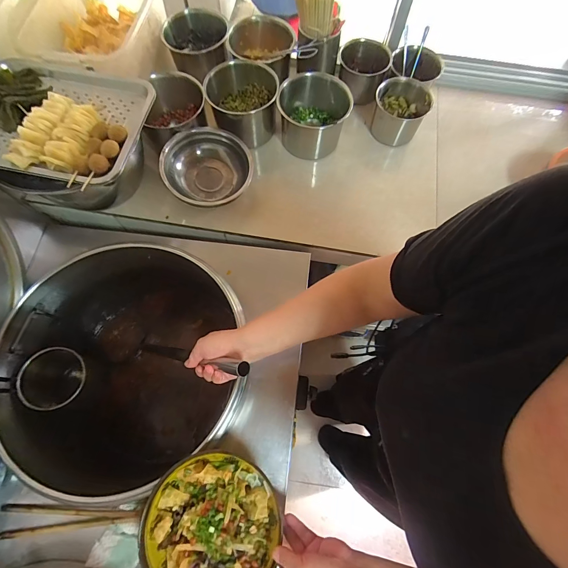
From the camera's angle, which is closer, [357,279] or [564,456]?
[564,456]

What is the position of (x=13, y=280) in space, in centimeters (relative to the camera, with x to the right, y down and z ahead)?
(-54.2, -0.7, 63.6)

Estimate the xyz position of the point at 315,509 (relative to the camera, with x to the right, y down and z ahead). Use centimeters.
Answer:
(12.1, 87.2, 122.7)

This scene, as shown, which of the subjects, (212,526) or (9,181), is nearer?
(212,526)

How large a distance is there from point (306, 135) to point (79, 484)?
2.917 ft

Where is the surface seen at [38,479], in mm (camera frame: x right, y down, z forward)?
(-408, 325, 527)

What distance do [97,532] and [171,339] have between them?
0.46 metres

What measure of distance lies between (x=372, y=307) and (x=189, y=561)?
0.46 m

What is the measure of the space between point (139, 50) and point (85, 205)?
0.40 meters

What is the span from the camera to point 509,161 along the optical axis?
2.846ft

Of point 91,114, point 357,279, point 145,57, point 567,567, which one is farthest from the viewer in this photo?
point 145,57

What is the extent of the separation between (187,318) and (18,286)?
1.274 ft

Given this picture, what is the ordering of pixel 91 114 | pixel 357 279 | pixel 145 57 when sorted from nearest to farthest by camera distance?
pixel 357 279 → pixel 91 114 → pixel 145 57

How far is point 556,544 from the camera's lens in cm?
19.1

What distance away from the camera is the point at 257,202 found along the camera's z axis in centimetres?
80.8

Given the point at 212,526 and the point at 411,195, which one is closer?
the point at 212,526

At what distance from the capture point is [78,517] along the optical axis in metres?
0.55

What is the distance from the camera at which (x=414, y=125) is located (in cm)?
79.3

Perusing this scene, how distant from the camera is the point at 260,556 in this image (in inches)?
19.31

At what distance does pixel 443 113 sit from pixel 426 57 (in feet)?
0.54

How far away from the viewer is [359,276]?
0.45 meters

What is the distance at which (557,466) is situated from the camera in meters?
0.20

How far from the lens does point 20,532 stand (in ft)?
1.78
